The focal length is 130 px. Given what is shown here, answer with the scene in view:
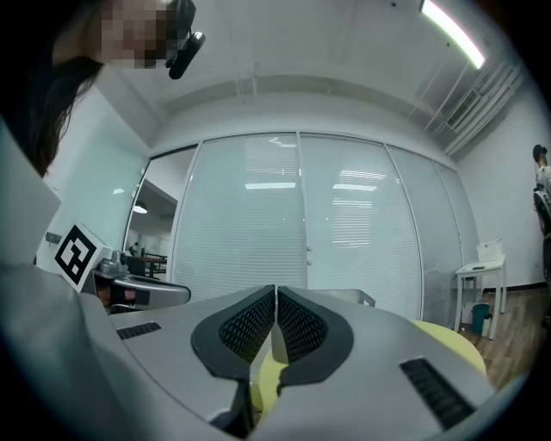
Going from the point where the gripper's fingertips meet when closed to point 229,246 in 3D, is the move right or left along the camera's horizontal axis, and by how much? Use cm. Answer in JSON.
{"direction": "left", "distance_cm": 34.3}

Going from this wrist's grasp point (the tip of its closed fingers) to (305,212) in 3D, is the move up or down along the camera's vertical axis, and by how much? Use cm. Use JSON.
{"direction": "up", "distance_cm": 11.6}

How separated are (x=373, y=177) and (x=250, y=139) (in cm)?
130.3

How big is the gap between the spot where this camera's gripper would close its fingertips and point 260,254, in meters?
0.830

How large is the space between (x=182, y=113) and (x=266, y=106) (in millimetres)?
1489

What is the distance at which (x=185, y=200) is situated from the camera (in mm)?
1050

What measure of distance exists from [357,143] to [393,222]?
95.3 centimetres

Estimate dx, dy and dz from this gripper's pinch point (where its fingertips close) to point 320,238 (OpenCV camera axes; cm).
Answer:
(33.1, 7.4, 81.8)

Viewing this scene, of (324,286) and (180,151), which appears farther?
(180,151)

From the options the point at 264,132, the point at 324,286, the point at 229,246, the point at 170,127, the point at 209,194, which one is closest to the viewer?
the point at 324,286

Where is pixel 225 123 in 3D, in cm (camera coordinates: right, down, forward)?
(-62.3, -119.8, 132.8)

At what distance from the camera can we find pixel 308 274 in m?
0.832

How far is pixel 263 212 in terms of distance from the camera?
3.268 feet

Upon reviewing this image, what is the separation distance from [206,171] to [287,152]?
2.634 feet

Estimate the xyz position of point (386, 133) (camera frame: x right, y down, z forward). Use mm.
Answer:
(1467, -1166, 1241)

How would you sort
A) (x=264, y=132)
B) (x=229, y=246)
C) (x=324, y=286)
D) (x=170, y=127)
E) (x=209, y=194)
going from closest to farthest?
(x=324, y=286), (x=229, y=246), (x=209, y=194), (x=264, y=132), (x=170, y=127)

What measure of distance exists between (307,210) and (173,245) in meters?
1.136

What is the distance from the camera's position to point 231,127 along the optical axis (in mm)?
1296

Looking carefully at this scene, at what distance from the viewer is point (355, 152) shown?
1173 mm

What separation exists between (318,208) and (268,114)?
1325mm

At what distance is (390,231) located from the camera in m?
0.906

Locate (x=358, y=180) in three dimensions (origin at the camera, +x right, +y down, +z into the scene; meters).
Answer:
(0.758, -0.374, 1.062)

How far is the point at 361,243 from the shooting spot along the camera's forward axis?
2.940ft

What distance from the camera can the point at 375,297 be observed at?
76.5 cm

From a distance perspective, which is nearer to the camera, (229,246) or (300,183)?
(229,246)

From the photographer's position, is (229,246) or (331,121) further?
(331,121)

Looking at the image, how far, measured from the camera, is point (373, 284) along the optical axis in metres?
0.797
